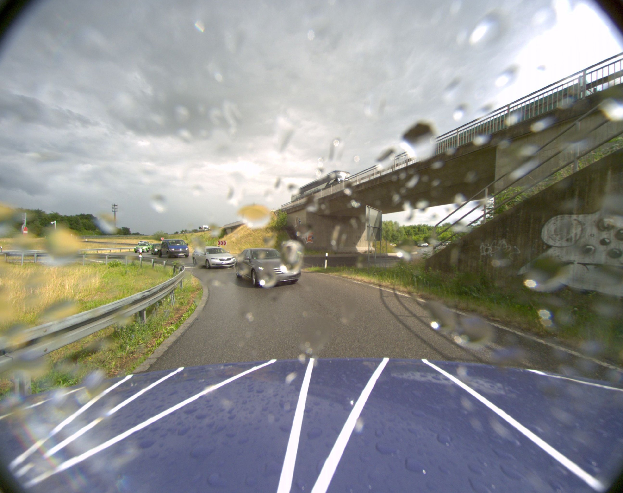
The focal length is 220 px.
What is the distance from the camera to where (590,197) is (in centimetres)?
441

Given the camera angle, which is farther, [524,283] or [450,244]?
[450,244]

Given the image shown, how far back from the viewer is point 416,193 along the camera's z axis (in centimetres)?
1597

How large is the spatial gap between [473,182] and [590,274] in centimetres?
995

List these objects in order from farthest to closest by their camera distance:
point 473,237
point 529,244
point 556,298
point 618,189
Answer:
point 473,237, point 529,244, point 556,298, point 618,189

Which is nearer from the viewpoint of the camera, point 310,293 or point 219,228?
point 310,293

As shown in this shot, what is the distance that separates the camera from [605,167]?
14.0 feet

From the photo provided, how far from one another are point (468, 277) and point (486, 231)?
4.92ft

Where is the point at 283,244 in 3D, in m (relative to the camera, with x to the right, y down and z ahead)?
(-3.72, -0.63, 28.26)

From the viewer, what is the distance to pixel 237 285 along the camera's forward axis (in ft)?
35.9

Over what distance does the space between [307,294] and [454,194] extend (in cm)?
1505

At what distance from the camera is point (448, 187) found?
13857 millimetres

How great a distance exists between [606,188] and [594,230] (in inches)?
32.2

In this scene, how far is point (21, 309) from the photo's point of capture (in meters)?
6.01

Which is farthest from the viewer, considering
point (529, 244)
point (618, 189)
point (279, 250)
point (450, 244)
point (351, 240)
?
point (351, 240)

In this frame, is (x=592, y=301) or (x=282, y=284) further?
(x=282, y=284)

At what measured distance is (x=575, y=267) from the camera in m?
4.66

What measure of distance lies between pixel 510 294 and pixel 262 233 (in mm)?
27850

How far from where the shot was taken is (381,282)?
8.98 meters

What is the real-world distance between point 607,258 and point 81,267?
84.7 ft

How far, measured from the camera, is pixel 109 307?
6436mm

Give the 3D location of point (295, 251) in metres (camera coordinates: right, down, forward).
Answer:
(-2.03, 0.32, 26.72)

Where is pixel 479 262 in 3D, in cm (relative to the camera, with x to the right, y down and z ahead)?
(510, 41, 670)
